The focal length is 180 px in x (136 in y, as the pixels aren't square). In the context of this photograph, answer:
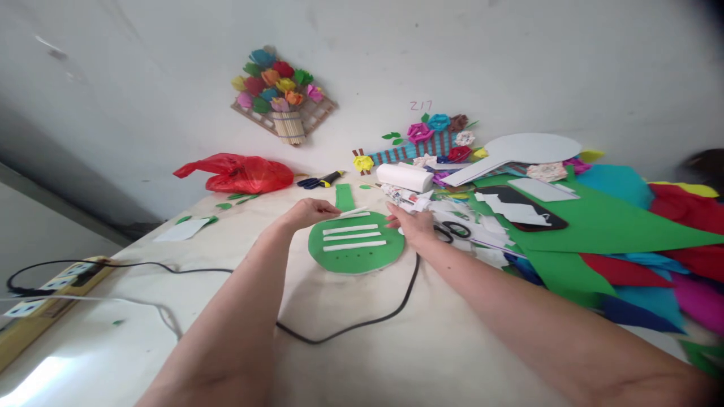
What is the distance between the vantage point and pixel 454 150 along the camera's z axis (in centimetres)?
57.5

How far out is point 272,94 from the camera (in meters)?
0.466

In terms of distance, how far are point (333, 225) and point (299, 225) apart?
11.2cm

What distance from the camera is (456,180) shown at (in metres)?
0.432

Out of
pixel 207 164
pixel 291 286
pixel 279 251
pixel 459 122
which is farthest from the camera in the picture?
pixel 207 164

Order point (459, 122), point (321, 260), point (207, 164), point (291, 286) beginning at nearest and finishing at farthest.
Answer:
point (291, 286)
point (321, 260)
point (459, 122)
point (207, 164)

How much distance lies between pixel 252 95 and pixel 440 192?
0.619m

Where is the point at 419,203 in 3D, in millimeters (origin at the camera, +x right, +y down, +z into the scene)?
(102, 3, 285)

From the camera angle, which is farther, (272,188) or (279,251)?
(272,188)

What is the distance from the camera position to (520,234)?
305 millimetres

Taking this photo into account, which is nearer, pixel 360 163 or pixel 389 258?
pixel 389 258

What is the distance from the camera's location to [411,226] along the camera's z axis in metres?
0.285

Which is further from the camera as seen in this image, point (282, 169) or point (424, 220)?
point (282, 169)

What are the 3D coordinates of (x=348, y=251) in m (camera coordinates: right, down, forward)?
(-0.014, 0.119, 0.321)

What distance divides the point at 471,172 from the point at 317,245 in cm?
43.1

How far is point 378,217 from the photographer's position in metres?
0.403

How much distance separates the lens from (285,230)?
26.7cm

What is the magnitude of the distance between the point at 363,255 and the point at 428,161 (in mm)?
471

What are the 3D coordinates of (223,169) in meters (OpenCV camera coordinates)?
(-0.438, -0.142, 0.584)

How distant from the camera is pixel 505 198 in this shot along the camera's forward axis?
1.222 ft

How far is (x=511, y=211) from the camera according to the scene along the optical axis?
34.0 cm

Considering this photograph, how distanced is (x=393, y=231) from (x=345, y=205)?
16.7 cm

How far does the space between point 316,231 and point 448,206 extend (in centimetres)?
30.8
